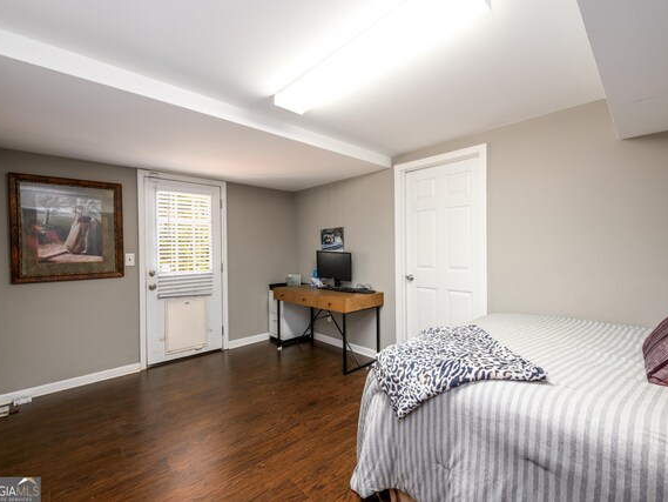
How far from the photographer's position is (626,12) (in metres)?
0.99

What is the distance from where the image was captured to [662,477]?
86cm

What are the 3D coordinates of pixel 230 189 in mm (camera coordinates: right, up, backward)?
(-1362, 809, -4131)

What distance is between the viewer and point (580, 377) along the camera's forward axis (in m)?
1.26

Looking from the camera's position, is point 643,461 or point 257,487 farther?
point 257,487

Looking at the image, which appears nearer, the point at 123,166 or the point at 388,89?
the point at 388,89

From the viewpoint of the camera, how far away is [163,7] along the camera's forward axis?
1334 mm

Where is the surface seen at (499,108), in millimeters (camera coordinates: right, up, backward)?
(1239, 1061, -2275)

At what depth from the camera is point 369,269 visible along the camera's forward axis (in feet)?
12.2

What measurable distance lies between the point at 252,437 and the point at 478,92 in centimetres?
277

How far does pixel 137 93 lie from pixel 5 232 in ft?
6.74

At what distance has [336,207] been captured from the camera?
4.14 meters

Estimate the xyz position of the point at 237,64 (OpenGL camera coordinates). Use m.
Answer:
(-0.53, 1.04, -1.74)

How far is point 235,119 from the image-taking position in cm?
221

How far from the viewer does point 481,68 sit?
1750mm

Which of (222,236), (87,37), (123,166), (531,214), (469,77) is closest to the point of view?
(87,37)

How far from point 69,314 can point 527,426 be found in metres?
3.77

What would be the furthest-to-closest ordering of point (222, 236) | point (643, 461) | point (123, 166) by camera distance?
point (222, 236) > point (123, 166) > point (643, 461)

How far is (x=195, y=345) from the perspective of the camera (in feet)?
12.5

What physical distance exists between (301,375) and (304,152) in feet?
7.22

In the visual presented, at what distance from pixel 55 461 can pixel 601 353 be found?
3177 millimetres

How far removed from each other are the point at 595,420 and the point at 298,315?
3.70 m

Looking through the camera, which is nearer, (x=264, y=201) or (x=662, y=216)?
(x=662, y=216)
